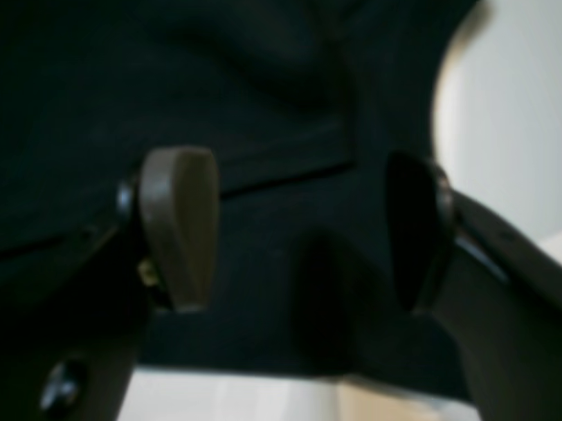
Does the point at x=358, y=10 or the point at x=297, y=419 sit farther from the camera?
the point at x=358, y=10
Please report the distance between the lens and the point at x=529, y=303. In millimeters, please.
60 millimetres
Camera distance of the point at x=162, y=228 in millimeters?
84 millimetres
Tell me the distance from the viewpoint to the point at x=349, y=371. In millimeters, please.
155 millimetres
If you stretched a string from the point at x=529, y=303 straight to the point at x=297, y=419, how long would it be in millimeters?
119 millimetres
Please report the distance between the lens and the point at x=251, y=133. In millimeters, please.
169 millimetres
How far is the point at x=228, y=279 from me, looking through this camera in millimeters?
160 millimetres
